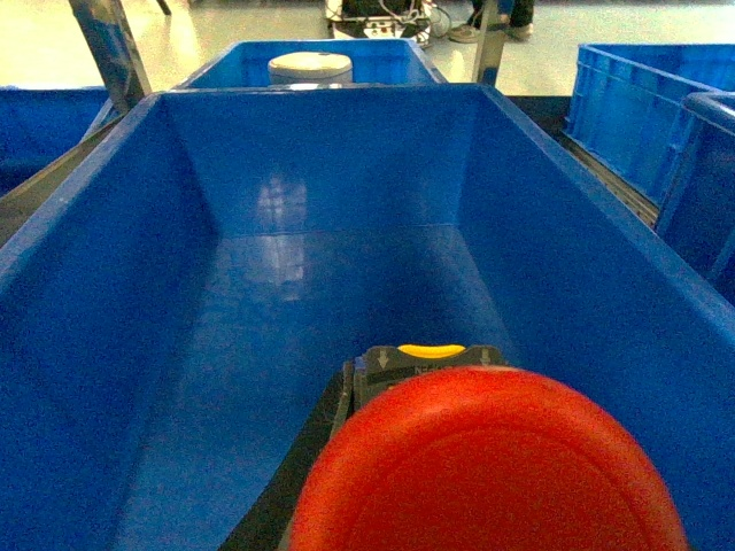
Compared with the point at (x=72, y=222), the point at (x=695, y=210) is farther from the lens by 214 mm.
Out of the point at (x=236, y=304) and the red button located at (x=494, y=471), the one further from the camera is the point at (x=236, y=304).
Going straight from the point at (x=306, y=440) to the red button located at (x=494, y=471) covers 32 mm.
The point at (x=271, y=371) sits 406 mm from the camera.
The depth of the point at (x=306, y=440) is 76 mm.
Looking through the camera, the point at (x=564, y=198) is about 318 mm away.
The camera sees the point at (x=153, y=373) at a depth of 386 mm.
